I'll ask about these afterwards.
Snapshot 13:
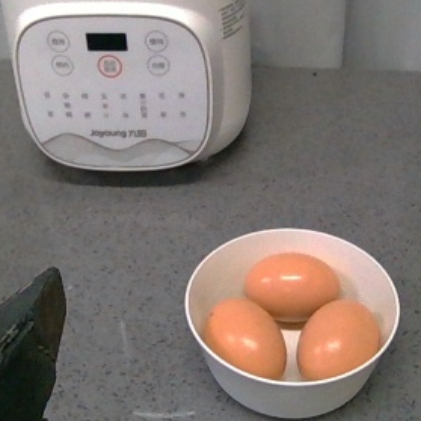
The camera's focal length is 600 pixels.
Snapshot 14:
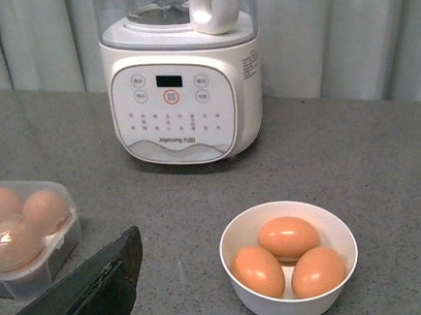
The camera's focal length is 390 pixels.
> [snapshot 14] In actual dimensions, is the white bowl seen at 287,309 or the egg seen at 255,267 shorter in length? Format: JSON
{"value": "egg"}
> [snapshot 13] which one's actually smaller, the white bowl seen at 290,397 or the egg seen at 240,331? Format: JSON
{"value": "egg"}
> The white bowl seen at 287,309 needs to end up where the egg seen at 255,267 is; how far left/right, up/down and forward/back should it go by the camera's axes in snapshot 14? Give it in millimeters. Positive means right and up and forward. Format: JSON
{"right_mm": -25, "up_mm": 28, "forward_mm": 20}
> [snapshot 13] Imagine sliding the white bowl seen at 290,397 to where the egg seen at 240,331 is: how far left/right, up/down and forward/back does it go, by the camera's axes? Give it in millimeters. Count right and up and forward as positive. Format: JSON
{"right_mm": -25, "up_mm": 28, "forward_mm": 19}
